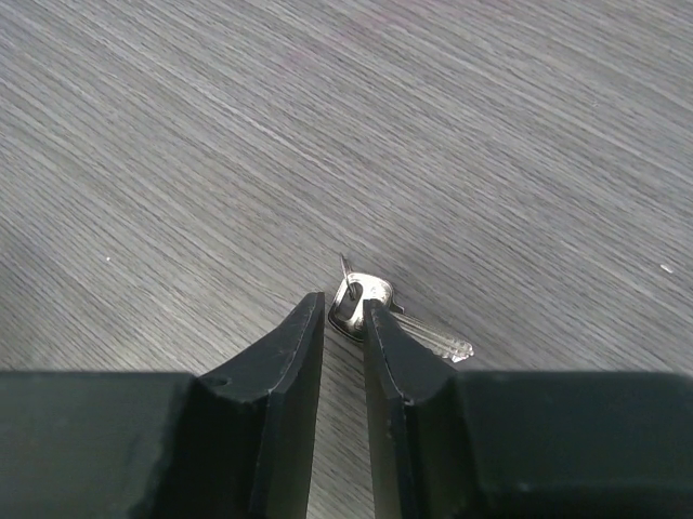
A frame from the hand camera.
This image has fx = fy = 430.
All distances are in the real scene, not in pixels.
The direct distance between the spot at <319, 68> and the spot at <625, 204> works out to 5.1 inches.
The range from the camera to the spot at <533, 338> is 5.8 inches.
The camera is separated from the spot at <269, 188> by 6.6 inches.
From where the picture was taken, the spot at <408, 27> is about 6.9 inches away.
